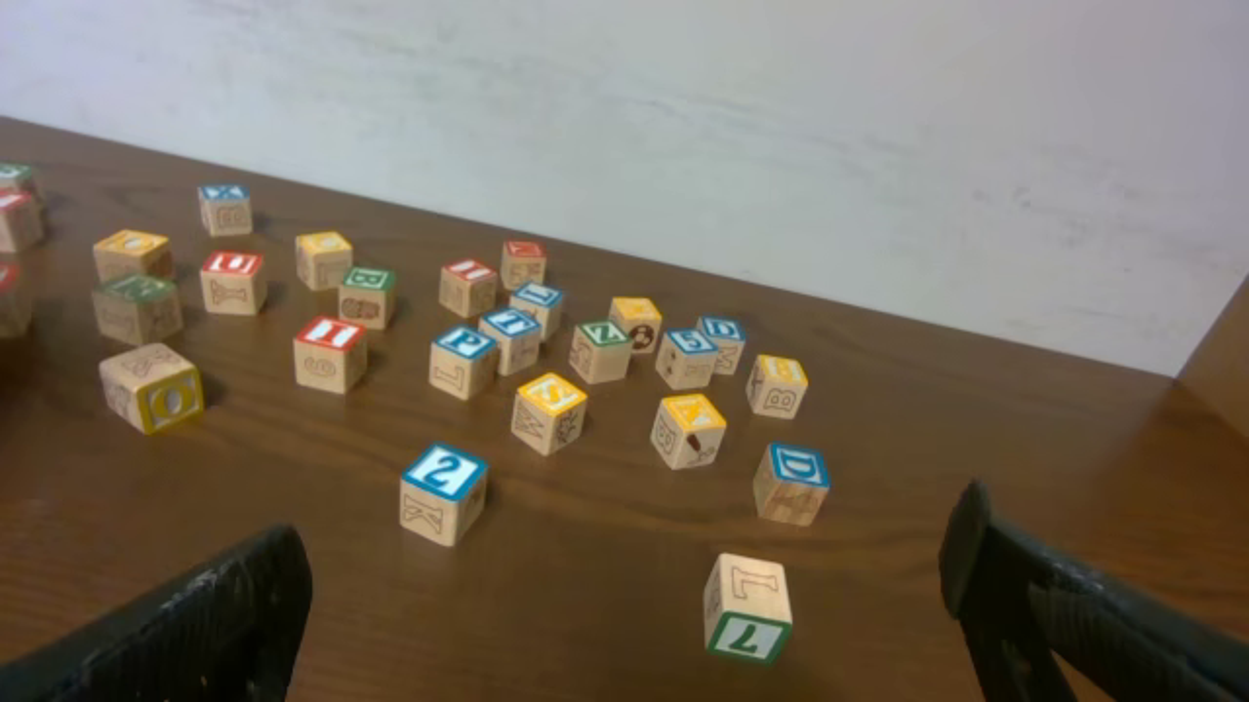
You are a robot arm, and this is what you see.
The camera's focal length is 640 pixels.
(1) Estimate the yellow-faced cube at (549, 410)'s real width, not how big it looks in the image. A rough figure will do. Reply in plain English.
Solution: The physical width of the yellow-faced cube at (549, 410) comes out to 4 centimeters.
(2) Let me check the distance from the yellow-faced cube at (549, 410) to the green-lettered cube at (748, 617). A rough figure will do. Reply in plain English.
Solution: The yellow-faced cube at (549, 410) and the green-lettered cube at (748, 617) are 15 centimeters apart.
